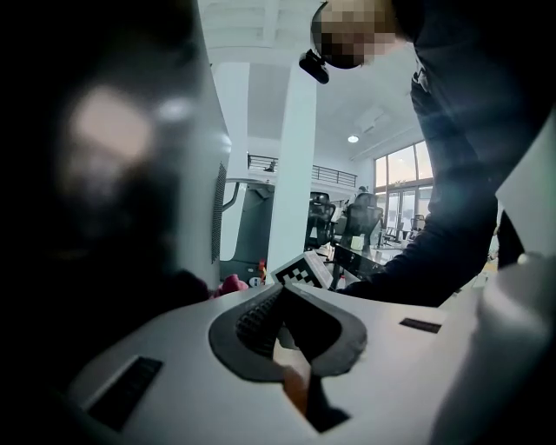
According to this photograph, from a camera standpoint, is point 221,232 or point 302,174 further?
point 221,232

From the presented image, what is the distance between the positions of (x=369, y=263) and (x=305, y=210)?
1.734ft

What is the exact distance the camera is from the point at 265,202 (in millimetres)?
1231

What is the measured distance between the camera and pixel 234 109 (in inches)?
71.98

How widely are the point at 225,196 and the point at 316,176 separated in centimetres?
633.1

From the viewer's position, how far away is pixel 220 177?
0.25m

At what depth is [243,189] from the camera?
1.22 meters

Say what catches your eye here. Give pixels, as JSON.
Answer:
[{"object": "fridge", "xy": [78, 175]}]

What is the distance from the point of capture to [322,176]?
22.001ft

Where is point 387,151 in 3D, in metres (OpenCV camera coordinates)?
(5.184, -3.285, 4.882)

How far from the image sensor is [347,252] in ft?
3.07

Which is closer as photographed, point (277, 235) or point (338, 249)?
point (277, 235)

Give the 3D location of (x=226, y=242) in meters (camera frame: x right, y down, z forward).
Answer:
(-0.534, 0.232, 1.219)

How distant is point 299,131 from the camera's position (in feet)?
2.55

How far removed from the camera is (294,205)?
0.80 metres

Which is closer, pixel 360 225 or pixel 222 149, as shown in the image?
pixel 222 149

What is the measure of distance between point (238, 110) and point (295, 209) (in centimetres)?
251.0

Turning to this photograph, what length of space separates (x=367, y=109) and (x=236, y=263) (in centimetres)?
615.3
